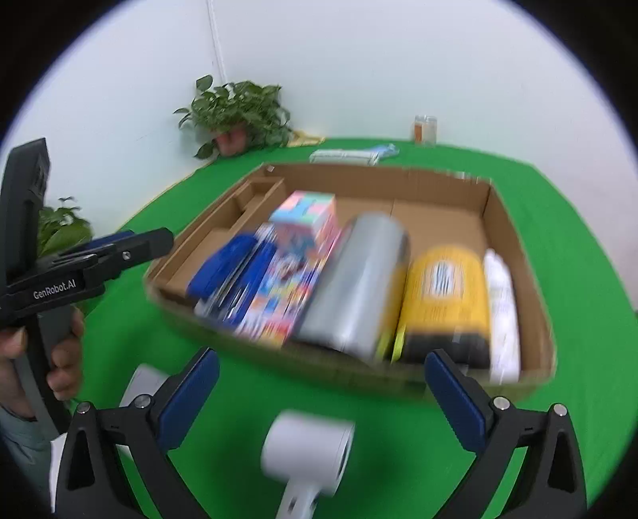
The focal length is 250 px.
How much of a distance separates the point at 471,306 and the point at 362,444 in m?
0.142

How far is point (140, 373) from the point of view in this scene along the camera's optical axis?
0.715 feet

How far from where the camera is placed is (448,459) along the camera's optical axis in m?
0.144

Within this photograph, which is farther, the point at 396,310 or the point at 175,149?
the point at 175,149

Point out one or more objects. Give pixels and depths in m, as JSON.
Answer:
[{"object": "green worktop", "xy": [412, 447], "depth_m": 0.160}]

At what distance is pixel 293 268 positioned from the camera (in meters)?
0.288

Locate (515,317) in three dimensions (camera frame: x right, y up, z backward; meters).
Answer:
(0.191, -0.041, -0.182)

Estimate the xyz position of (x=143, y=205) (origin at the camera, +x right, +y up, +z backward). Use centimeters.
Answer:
(-64.1, 25.1, -69.2)

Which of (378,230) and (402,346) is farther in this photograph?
(378,230)

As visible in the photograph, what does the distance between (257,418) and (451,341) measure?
0.591 feet

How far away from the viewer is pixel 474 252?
306mm

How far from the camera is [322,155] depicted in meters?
0.609

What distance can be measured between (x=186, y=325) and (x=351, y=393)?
7.34 inches

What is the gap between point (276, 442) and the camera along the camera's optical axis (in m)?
0.125

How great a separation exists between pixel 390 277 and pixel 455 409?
0.144 metres

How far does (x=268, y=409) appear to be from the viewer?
0.666 feet

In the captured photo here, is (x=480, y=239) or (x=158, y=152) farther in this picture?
(x=158, y=152)

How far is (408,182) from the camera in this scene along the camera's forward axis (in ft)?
1.260
